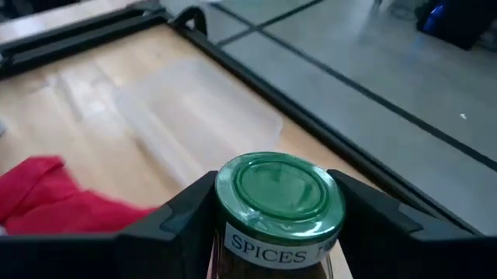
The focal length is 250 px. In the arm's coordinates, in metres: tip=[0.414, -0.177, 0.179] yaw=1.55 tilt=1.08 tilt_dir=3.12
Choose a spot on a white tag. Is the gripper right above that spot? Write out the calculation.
White tag: pixel (272, 256)
Where the gripper would land: (273, 182)
Gap right in the picture ≈ -0.003 m
Gap up in the picture ≈ -0.033 m
Picture right, in the arm's axes = (cos(yaw), sin(yaw)) = (cos(1.55), sin(1.55)) = (0.021, 1.000)
Picture up, in the arm's axes = (-sin(yaw), cos(yaw)) = (-1.000, 0.021)
Move = gap right · picture right + gap up · picture up = -0.003 · (0.021, 1.000) + (-0.033) · (-1.000, 0.021) = (0.033, -0.004) m
New position = tip + move = (0.414, -0.177) + (0.033, -0.004) = (0.447, -0.181) m
Distance to move = √(0.033² + (-0.004)²) = 0.033 m
Lined up (within 0.02 m)? 0.033 ≥ 0.02, so no
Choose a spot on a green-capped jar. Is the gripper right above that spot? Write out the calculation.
Green-capped jar: pixel (282, 204)
Where the gripper would land: (273, 182)
Gap right in the picture ≈ 0.001 m
Gap up in the picture ≈ -0.018 m
Picture right, in the arm's axes = (cos(yaw), sin(yaw)) = (cos(1.55), sin(1.55)) = (0.021, 1.000)
Picture up, in the arm's axes = (-sin(yaw), cos(yaw)) = (-1.000, 0.021)
Move = gap right · picture right + gap up · picture up = 0.001 · (0.021, 1.000) + (-0.018) · (-1.000, 0.021) = (0.018, 0.001) m
New position = tip + move = (0.414, -0.177) + (0.018, 0.001) = (0.432, -0.176) m
Distance to move = √(0.018² + 0.001²) = 0.018 m
Lined up (within 0.02 m)? 0.018 < 0.02, so yes
